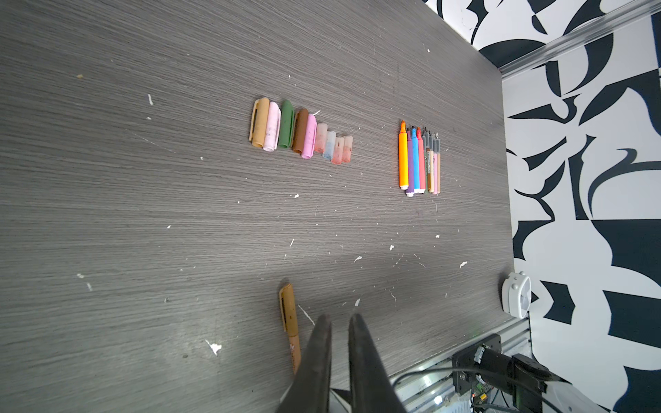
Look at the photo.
> From the tips of the fingers, how far is it to the uncapped pens at [417, 162]? Round it.
39 cm
